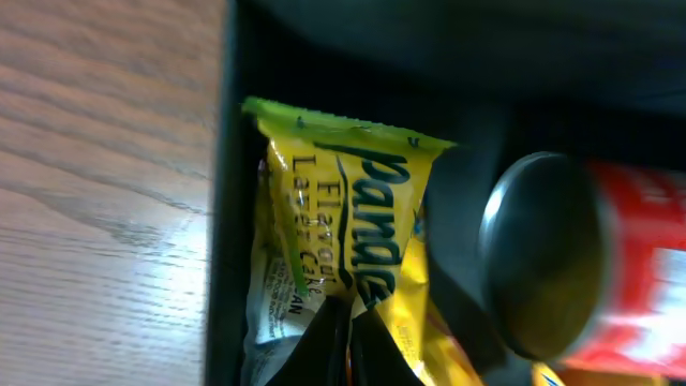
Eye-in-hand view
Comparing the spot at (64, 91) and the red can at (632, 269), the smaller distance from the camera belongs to the red can at (632, 269).
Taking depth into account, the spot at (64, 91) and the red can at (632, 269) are 193 mm apart.
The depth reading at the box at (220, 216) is 145 mm.
